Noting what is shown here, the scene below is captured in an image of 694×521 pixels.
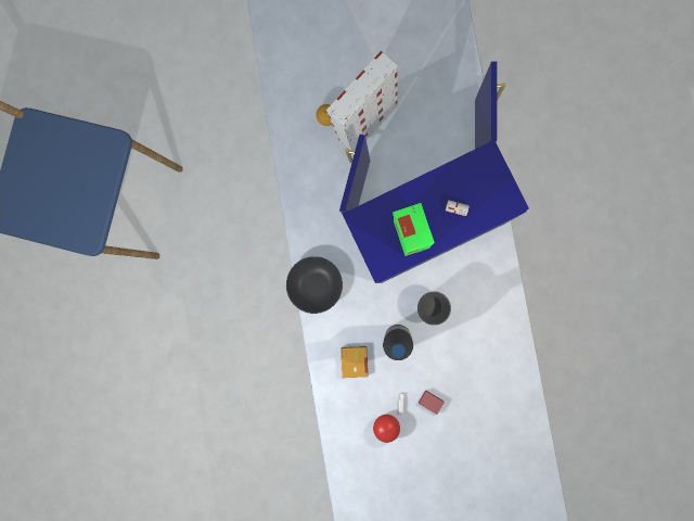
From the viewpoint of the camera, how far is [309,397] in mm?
2165

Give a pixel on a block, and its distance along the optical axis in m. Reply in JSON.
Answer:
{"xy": [431, 402], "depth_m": 1.454}

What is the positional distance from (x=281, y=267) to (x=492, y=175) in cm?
117.3

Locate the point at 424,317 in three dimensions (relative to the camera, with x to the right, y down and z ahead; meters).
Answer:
(0.211, 0.155, 1.426)

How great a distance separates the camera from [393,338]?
4.195 ft

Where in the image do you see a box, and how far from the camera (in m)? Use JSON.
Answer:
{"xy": [354, 361], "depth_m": 1.475}

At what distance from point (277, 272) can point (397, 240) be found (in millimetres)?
1047

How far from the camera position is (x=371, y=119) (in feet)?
4.617

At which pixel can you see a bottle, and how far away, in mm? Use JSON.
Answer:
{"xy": [398, 341], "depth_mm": 1252}

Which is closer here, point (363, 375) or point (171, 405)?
point (363, 375)

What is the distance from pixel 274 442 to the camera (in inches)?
85.43

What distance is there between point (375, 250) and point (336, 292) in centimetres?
28.8

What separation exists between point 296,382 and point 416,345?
2.748ft

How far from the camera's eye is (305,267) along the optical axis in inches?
59.47

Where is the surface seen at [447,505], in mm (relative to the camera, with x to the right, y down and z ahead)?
(280, 681, 1459)

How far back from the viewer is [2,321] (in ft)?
7.555

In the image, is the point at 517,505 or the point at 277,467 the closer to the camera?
the point at 517,505

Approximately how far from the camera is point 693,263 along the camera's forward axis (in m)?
2.047

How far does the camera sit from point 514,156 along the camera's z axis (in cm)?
213.1

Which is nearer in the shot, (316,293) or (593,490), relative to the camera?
(316,293)
